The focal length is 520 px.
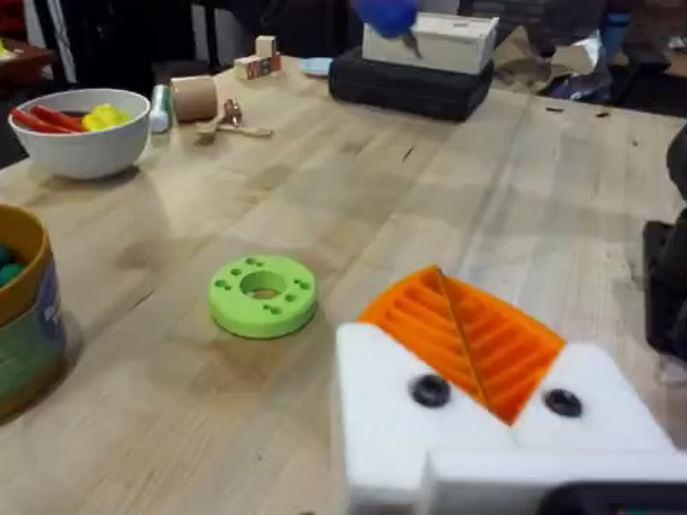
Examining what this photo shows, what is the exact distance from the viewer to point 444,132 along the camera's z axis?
76.2 cm

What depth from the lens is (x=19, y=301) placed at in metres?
0.291

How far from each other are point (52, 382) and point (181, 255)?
0.546 ft

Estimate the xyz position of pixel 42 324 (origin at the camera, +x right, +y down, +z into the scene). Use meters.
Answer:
(-0.189, 0.042, 0.316)

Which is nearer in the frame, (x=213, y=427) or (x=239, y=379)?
(x=213, y=427)

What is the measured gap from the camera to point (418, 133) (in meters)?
0.753

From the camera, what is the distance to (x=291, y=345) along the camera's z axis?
394 mm

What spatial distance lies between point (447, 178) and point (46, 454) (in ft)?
1.646

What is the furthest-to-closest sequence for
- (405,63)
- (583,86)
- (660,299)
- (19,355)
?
(583,86), (405,63), (660,299), (19,355)

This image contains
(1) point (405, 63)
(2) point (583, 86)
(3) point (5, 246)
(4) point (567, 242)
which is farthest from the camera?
(2) point (583, 86)

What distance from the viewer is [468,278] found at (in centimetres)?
47.5

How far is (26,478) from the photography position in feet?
0.962

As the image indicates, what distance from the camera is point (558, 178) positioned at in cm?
65.4

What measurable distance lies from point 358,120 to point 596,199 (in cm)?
34.6

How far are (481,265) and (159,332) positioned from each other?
11.52 inches

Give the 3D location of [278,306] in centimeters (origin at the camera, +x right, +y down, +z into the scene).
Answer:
(-5.0, 3.8, 39.9)

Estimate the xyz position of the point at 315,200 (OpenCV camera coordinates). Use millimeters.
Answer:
(-31, -63, 579)

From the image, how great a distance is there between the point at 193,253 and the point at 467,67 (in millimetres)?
523

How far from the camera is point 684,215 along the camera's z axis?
42.7cm

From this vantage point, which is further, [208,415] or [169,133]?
[169,133]

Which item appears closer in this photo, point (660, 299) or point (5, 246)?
point (5, 246)

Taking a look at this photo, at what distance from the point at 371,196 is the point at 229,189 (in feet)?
0.532

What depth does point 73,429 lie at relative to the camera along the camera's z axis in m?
0.321
